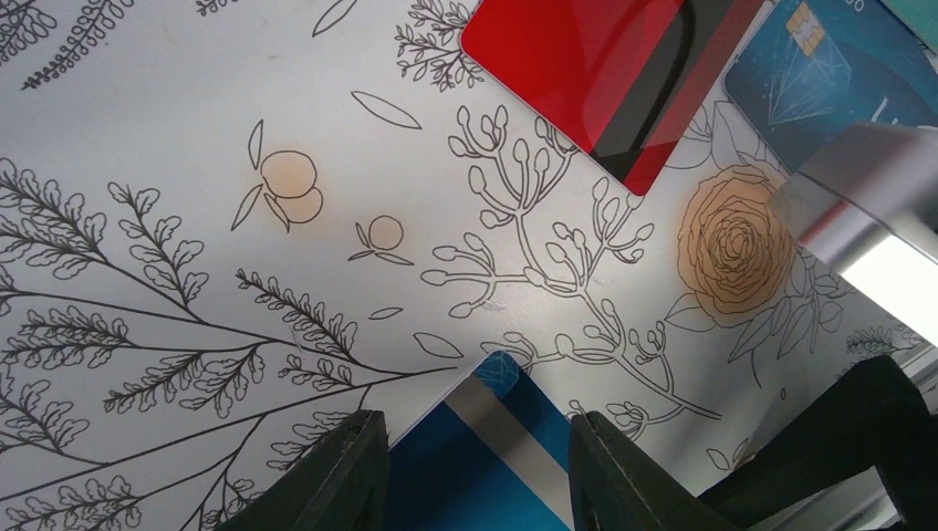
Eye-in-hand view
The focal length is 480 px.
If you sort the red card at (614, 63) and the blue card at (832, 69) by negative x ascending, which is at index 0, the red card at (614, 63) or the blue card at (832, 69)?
the blue card
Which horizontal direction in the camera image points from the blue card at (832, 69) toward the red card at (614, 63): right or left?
left
